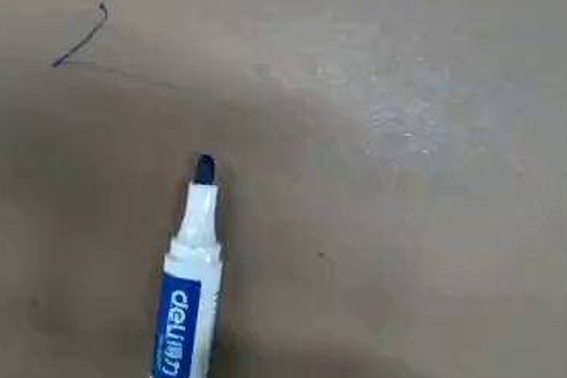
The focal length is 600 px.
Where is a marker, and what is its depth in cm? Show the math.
Location: (190, 275)
Edges: (153, 356), (207, 362)
Size in the image = √((207 - 153)² + (362 - 356)²) = 54 px
Actual size ≈ 1.4 cm
Distance = focal length × actual size / size in the image = 600 × 1.4 / 54 = 15.6 cm
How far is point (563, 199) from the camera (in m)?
0.153
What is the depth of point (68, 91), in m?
0.154
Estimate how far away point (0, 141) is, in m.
0.157
